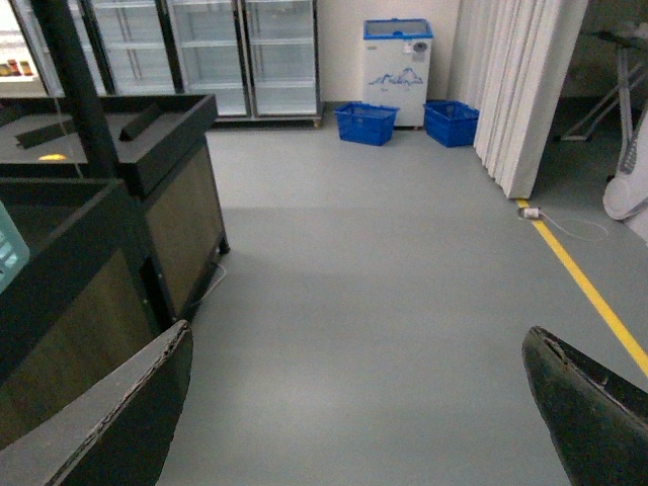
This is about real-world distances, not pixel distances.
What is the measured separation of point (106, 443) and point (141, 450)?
1.2 centimetres

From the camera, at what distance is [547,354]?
0.09 m

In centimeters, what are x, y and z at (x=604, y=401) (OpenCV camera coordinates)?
(5.2, 2.8, 7.4)

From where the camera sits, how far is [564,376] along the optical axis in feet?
0.28

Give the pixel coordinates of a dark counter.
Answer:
(111, 204)

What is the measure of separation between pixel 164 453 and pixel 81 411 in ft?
0.08

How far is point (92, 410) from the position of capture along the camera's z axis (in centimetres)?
6.9

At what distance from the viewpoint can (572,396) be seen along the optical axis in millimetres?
82

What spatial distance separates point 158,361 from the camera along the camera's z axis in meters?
0.08

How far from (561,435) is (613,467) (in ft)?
0.04

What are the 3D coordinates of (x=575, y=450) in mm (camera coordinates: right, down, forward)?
(51, 41, 82)

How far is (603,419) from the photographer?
74 millimetres

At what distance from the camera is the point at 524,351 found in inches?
3.95

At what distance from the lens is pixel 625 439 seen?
70mm
